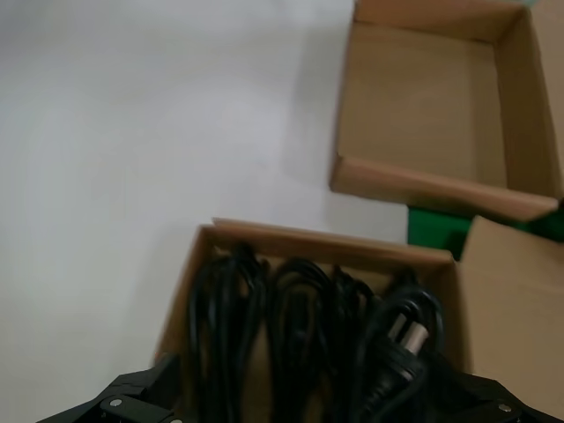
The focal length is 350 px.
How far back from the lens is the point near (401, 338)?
199 mm.
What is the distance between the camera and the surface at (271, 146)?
343 mm.
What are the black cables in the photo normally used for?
Carrying electrical power or signals
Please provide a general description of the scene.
Two open cardboard boxes rest on a white surface, and the nearer one holds several bundled black cables. The farther box, at the upper right, appears empty, and something green is visible near it. Parts of a black gripper can be seen along the bottom edge of the image.
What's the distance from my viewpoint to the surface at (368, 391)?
188 mm.
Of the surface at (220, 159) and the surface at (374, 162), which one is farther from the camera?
The surface at (220, 159).
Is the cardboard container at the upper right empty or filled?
It is open and appears to be empty.
